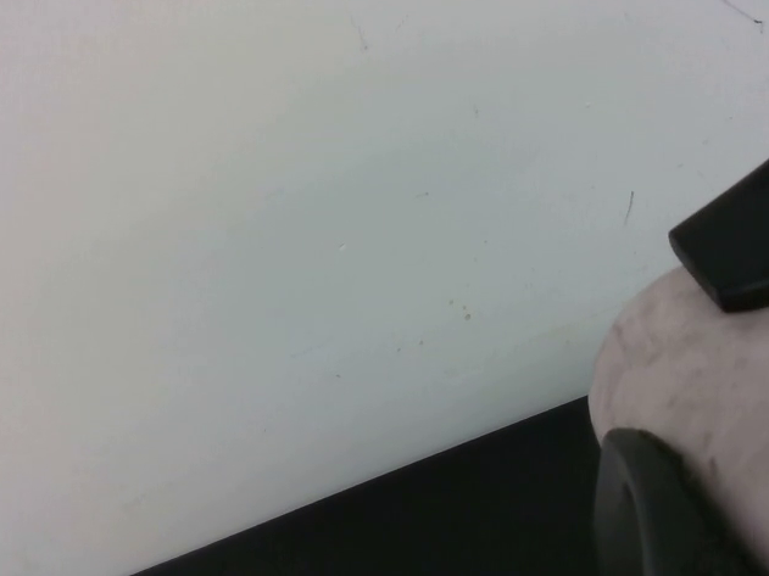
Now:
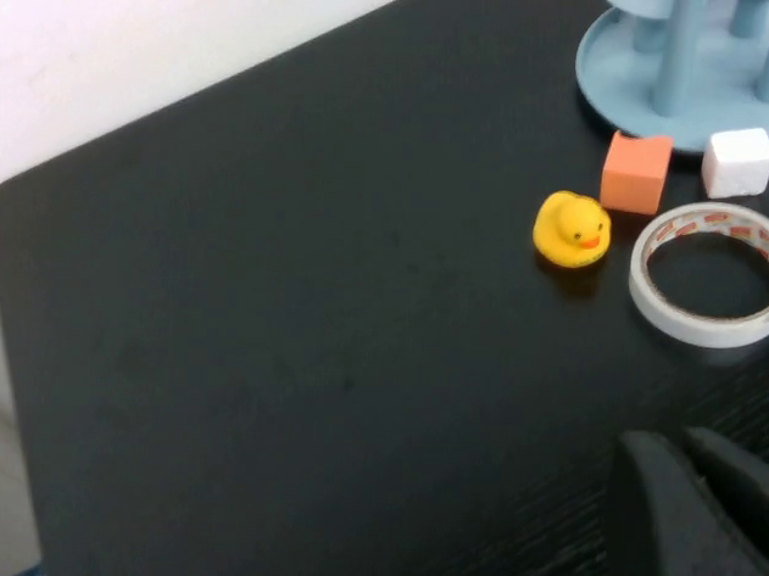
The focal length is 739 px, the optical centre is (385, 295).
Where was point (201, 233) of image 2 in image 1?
out of view
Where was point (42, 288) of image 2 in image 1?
out of view
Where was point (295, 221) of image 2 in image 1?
out of view
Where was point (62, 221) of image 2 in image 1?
out of view
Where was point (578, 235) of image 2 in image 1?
out of view
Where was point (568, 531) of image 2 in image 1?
out of view
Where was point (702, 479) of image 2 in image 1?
on the gripper
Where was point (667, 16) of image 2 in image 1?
out of view
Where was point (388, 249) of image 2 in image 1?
out of view
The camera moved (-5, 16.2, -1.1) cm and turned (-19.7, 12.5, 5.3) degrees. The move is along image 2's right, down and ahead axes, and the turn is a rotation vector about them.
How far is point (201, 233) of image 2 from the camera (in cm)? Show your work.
In image 1: out of view, so can't triangulate
Estimated depth ≈ 53.2 cm
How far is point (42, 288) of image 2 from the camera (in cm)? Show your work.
In image 1: out of view, so can't triangulate
Estimated depth ≈ 52.6 cm
